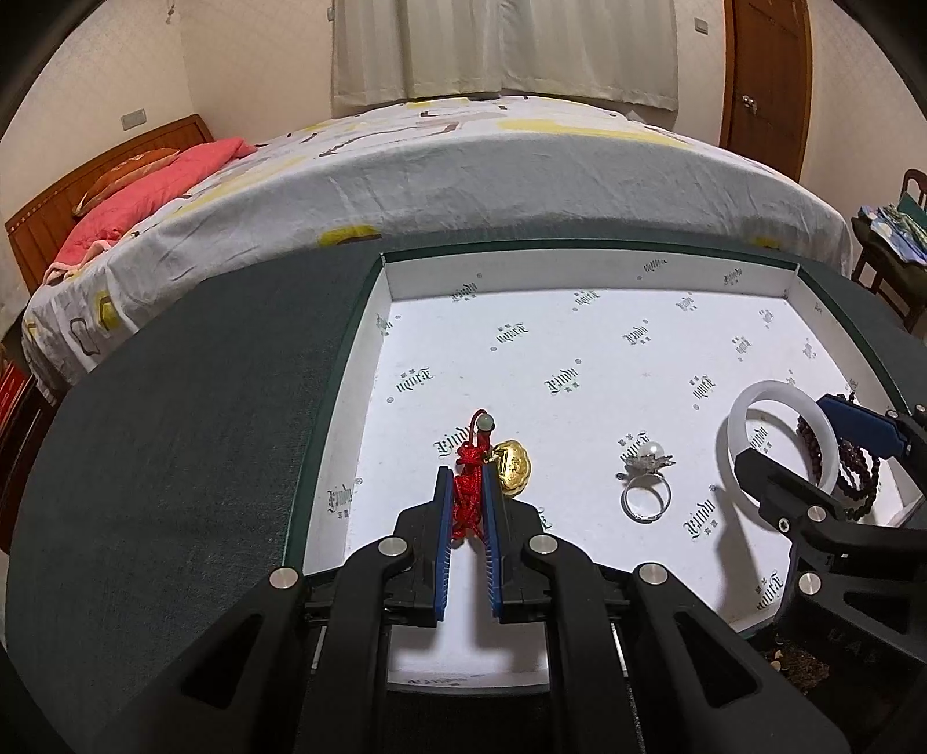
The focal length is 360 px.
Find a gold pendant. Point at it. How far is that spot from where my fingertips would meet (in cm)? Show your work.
Where the fingertips would meet: pixel (467, 481), depth: about 13.1 cm
Gold pendant: pixel (513, 461), depth: about 13.2 cm
Forward = object depth - fingertip depth = 13.2 - 13.1 = 0.1 cm
Right of the fingertips: about 1.7 cm
Down from the fingertips: about -0.7 cm
Distance = sqrt(forward^2 + right^2 + down^2) = sqrt(0.1^2 + 1.7^2 + (-0.7)^2) = 1.8 cm
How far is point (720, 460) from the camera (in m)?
0.129
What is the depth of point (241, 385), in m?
0.197
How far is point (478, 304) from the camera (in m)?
0.213
